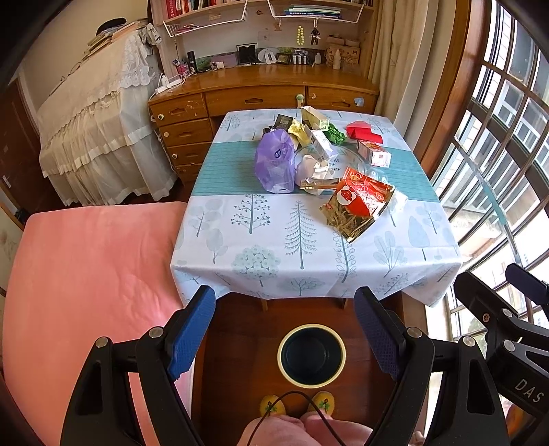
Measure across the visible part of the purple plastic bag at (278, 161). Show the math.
Physical span ~ 8.0 cm
Edges: (254, 161), (294, 161)
Span in the image = 294 - 254 = 40 px
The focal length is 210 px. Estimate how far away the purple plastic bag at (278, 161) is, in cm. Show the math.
Distance from the camera = focal length * physical span / span in the image = 210 * 8.0 / 40 = 42.0 cm
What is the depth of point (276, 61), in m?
1.032
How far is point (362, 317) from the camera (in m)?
0.097
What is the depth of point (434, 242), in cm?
33.7
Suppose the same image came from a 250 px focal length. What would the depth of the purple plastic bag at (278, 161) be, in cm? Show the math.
Distance from the camera = focal length * physical span / span in the image = 250 * 8.0 / 40 = 50.0 cm
